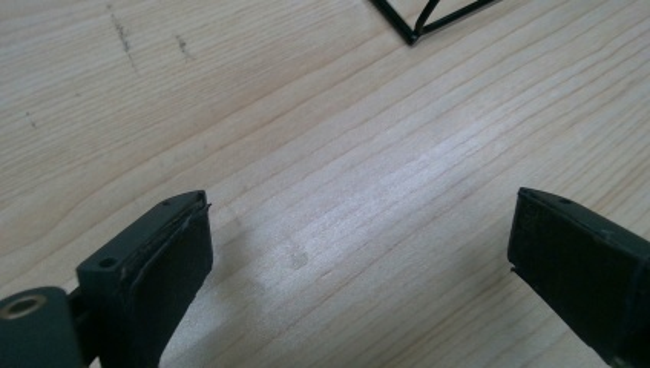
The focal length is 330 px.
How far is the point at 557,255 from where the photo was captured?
74 mm

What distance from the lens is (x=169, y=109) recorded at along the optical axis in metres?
0.130

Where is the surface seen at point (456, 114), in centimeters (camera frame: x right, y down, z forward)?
(5.0, -2.7, 12.8)

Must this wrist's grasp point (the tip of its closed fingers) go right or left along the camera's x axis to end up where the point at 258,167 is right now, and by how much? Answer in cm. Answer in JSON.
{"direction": "left", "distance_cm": 3.4}

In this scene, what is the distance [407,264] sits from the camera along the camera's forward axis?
0.110 meters

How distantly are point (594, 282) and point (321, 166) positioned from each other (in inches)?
3.26

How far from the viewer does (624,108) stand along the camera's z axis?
0.128 meters

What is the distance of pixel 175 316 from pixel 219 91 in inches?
3.52

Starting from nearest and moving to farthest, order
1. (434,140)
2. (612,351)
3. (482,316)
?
(612,351) < (482,316) < (434,140)

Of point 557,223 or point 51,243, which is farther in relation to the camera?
point 51,243

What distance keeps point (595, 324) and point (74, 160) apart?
0.536ft

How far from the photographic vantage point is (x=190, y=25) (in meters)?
0.144

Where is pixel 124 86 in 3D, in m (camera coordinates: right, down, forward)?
(-0.081, -0.040, 0.134)

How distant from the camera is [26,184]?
0.397ft

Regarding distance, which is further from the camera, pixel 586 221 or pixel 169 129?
pixel 169 129

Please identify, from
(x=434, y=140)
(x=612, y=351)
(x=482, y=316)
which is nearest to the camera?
(x=612, y=351)

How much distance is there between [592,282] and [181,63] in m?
0.151

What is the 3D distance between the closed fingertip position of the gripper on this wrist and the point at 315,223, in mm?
15

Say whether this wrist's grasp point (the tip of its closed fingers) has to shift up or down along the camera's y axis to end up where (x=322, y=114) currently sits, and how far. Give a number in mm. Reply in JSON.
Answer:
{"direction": "up", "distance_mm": 34}

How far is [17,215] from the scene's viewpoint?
11.7cm

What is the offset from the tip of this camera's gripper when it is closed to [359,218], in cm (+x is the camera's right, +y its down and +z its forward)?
(0.2, 0.4, 0.2)

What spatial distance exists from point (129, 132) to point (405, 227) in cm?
10.9

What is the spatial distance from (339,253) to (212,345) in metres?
0.049

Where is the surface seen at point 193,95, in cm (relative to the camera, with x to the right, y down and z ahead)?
(-5.2, -3.5, 13.2)

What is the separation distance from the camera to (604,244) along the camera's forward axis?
6.3 centimetres

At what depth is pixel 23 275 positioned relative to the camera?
0.111m

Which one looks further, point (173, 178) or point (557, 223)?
point (173, 178)
